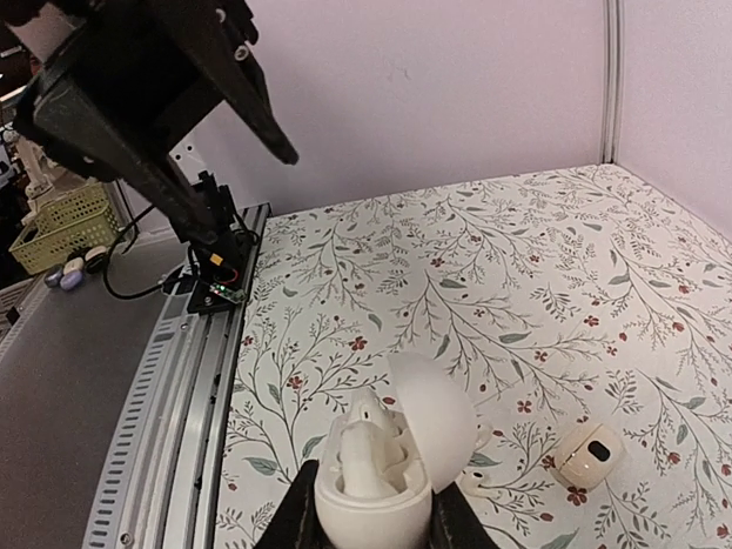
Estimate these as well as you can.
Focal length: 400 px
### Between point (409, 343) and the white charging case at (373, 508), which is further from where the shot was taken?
point (409, 343)

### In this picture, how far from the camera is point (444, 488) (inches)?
3.0 in

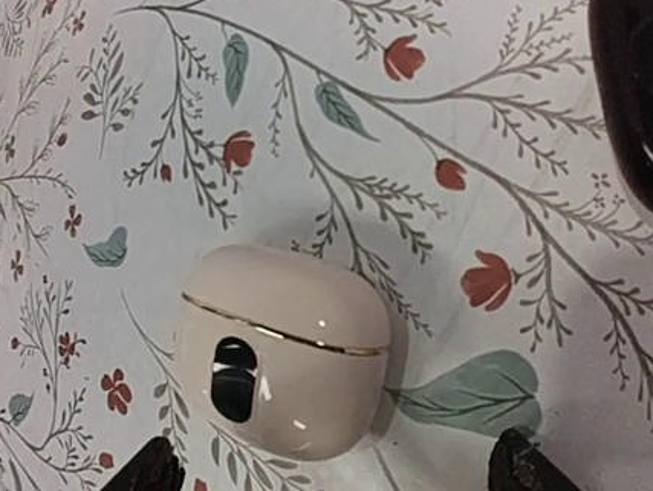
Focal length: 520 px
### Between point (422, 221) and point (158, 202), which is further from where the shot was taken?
point (158, 202)

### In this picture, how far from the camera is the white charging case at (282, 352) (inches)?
4.0 in

